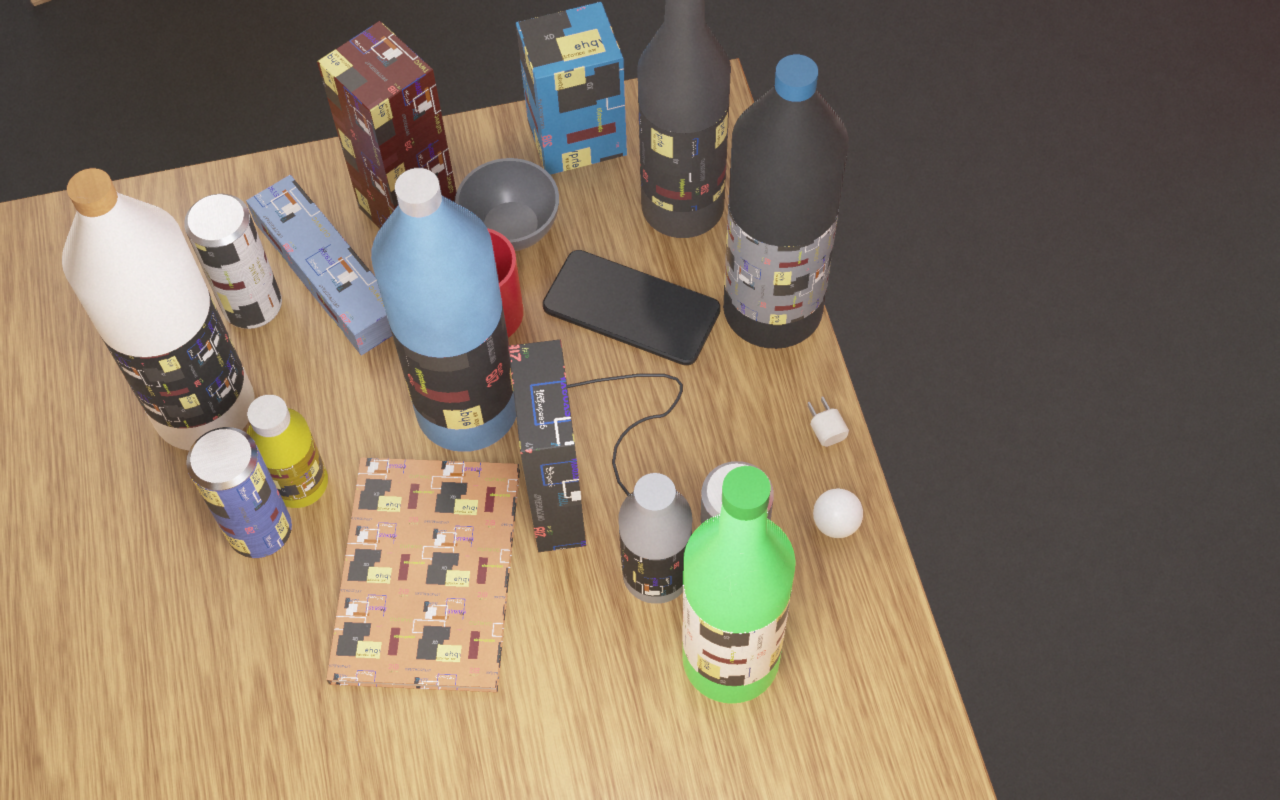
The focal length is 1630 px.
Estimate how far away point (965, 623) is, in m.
2.21
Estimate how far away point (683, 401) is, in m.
1.38
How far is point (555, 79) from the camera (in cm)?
138.9
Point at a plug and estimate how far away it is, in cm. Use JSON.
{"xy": [828, 425], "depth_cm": 134.6}
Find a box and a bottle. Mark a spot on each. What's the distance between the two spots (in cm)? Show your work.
Box: at (547, 444), depth ≈ 116.3 cm
Bottle: at (153, 311), depth ≈ 118.6 cm
Gap across the image ≈ 30.5 cm
Depth gap = 118.6 - 116.3 = 2.3 cm
Distance = √(gap across the image² + depth gap²) = √(30.5² + 2.3²) = 30.6 cm
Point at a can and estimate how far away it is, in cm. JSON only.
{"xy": [233, 260], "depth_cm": 133.1}
